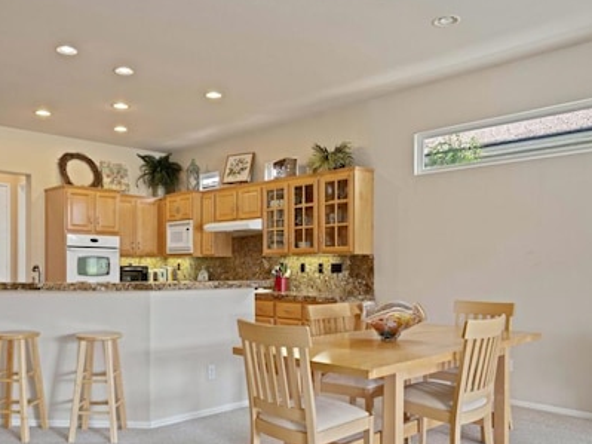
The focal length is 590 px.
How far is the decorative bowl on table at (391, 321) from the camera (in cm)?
333.8
